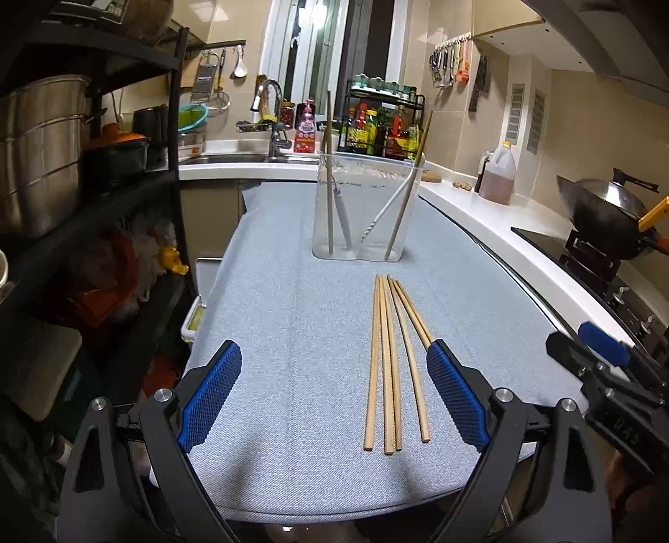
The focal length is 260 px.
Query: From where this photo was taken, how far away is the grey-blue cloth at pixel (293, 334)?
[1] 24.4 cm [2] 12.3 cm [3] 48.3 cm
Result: 1
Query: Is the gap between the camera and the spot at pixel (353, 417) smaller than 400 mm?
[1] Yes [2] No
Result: 1
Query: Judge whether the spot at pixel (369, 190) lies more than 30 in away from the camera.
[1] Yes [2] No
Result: 2
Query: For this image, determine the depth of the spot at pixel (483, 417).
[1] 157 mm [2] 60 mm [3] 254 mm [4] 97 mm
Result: 2
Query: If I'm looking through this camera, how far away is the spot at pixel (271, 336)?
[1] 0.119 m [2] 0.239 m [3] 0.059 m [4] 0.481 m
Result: 2
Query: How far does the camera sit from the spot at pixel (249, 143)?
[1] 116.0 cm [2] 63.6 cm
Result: 1
